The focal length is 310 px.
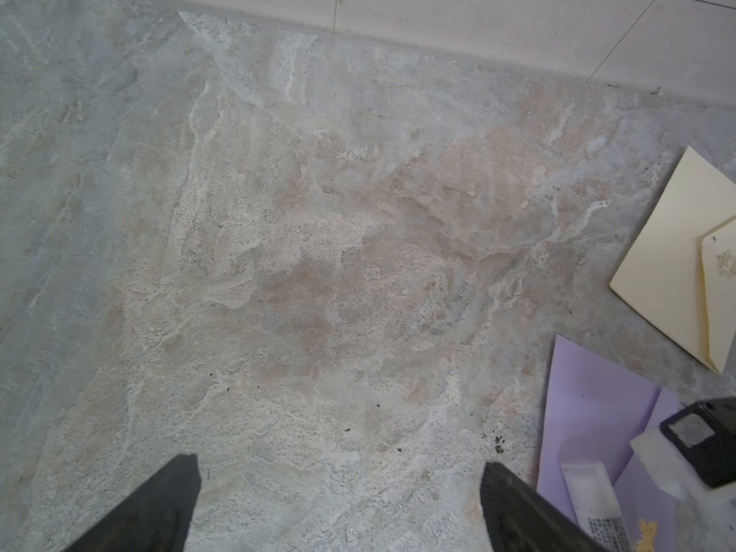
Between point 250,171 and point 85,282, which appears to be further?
point 250,171

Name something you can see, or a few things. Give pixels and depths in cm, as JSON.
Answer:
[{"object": "cream envelope", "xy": [678, 258], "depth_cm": 33.3}, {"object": "purple envelope", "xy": [596, 420], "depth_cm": 25.6}]

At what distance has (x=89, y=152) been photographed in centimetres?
25.4

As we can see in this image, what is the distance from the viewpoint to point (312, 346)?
0.233 m

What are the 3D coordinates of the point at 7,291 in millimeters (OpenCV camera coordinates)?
(-266, 10, 202)

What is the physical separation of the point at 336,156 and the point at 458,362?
0.682ft

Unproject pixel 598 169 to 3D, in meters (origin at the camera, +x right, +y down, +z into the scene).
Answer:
(0.244, -0.105, 0.362)

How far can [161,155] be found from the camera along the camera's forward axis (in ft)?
0.874

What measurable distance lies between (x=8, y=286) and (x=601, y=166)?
552 millimetres

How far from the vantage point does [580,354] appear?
27.6 centimetres

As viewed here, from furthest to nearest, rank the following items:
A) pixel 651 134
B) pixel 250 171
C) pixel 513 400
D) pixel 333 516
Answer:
pixel 651 134
pixel 250 171
pixel 513 400
pixel 333 516

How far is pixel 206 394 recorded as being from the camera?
0.676ft

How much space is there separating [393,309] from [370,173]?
0.127 metres

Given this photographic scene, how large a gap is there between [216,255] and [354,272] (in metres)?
0.114

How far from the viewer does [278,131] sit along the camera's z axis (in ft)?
0.985

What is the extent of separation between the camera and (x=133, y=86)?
0.941 feet

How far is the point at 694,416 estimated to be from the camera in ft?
0.563

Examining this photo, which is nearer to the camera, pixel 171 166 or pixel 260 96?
pixel 171 166
